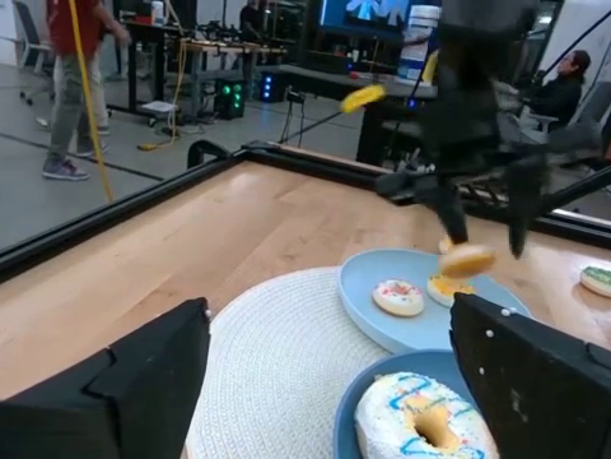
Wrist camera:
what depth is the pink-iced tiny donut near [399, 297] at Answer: The image puts the pink-iced tiny donut near [399, 297] at a depth of 39.8 cm.
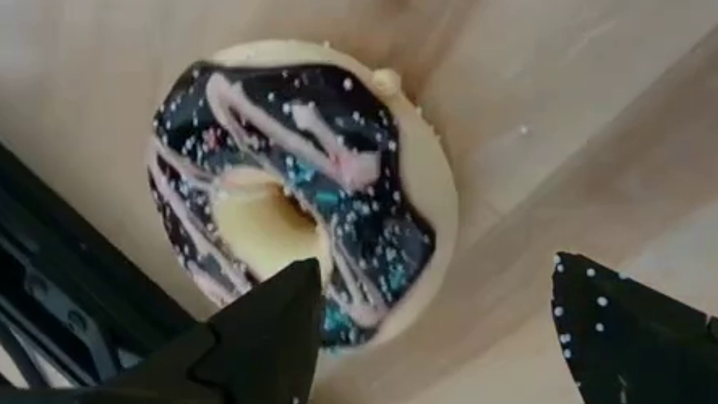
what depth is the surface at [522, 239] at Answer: The image puts the surface at [522, 239] at a depth of 13.8 cm.
